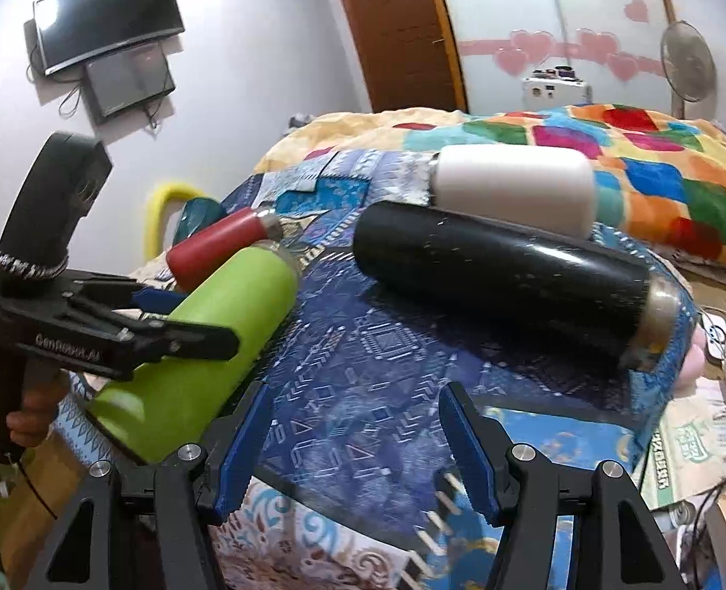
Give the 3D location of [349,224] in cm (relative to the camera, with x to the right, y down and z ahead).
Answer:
(-1.5, -8.0, 36.7)

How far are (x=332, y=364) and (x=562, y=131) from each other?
2.443 feet

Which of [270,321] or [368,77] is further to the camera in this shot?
[368,77]

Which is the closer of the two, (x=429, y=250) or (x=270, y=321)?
(x=429, y=250)

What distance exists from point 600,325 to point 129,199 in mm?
1474

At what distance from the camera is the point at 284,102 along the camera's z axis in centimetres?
176.8

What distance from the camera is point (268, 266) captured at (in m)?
0.216

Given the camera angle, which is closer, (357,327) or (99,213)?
(357,327)

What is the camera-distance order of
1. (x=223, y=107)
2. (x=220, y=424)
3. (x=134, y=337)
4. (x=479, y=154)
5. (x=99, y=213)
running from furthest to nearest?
(x=223, y=107)
(x=99, y=213)
(x=479, y=154)
(x=134, y=337)
(x=220, y=424)

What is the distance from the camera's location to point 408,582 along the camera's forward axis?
3.60 inches

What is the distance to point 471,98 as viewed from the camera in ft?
5.584

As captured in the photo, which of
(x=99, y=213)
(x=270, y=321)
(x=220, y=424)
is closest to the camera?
(x=220, y=424)

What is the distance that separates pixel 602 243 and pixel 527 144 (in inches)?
17.40

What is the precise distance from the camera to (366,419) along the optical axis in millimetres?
160

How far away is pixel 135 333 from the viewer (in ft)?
0.390

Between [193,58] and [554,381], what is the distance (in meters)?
1.836

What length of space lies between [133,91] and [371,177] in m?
1.172

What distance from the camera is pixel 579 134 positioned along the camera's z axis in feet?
1.832

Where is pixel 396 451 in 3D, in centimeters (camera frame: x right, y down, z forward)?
(1.6, 7.5, 14.2)

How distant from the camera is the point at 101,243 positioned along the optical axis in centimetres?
96.2

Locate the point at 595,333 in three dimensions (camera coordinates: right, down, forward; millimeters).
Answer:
(111, 17, 125)

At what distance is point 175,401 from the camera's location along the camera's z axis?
5.47 inches

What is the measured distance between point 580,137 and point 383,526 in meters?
0.799
